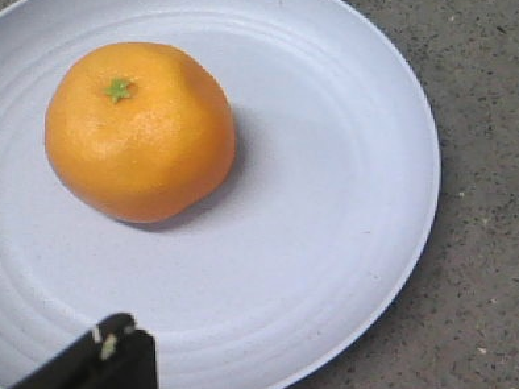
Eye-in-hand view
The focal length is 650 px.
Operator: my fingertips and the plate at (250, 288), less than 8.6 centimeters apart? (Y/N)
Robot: N
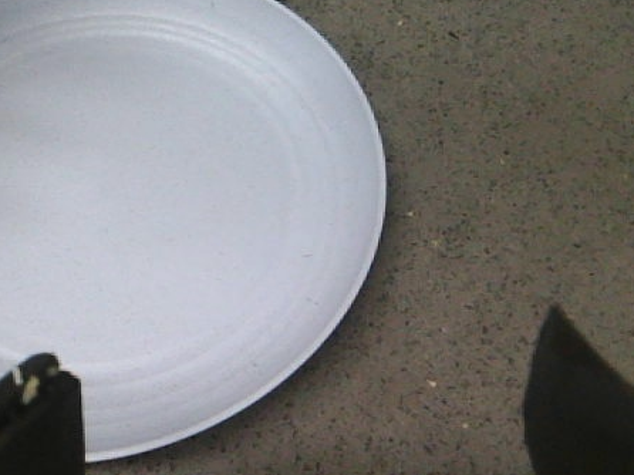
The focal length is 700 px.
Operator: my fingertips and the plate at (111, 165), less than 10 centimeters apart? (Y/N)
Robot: N
